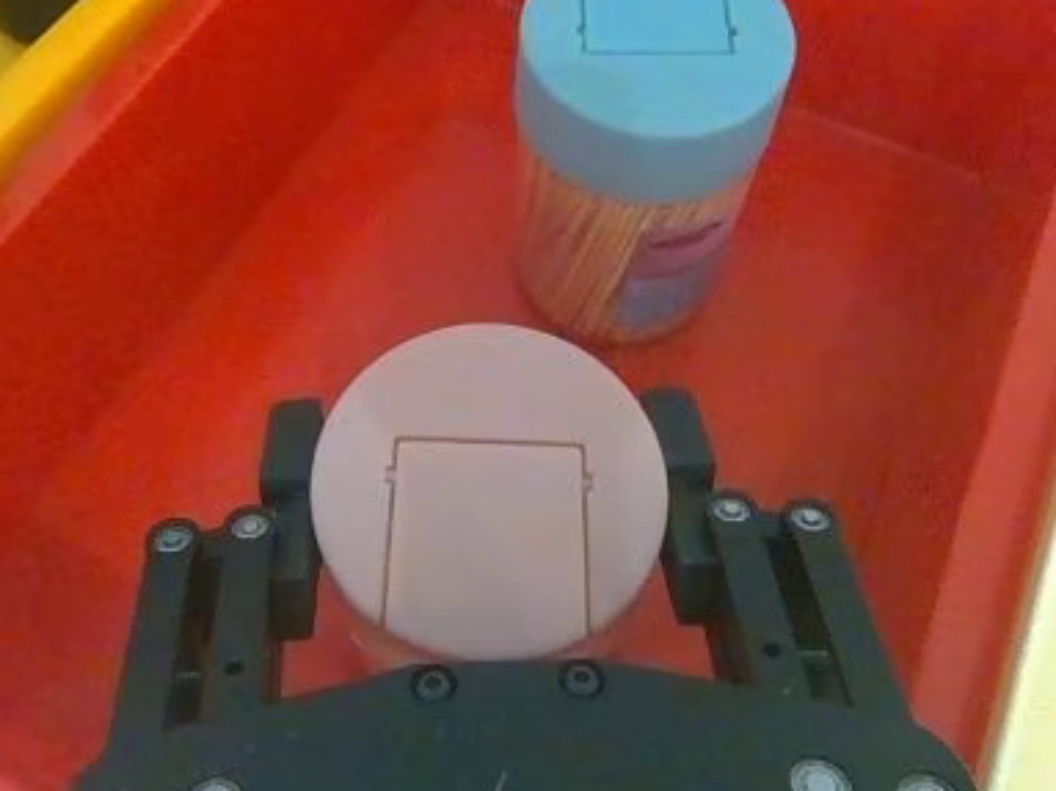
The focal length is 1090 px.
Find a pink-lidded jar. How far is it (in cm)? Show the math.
Position in the image: (486, 530)
Edge pixels: (310, 491), (668, 491)
Span in pixels = 668 − 310 = 358 px
Real span ≈ 4.9 cm
Depth = focal length × real span / span in pixels = 1090 × 4.9 / 358 = 14.9 cm
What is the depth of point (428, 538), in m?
0.14
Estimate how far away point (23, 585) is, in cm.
22.5
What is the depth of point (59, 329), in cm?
21.5
